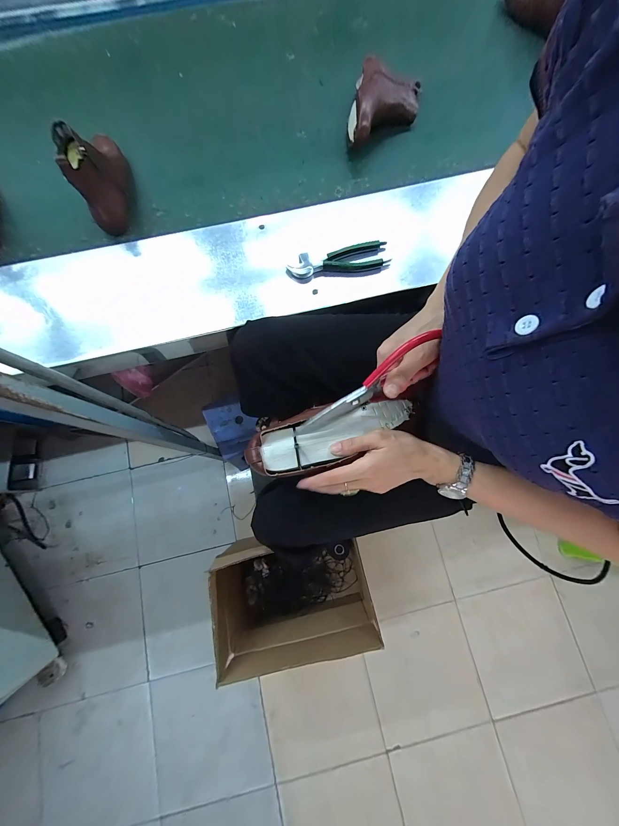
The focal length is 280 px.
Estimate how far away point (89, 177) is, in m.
0.51
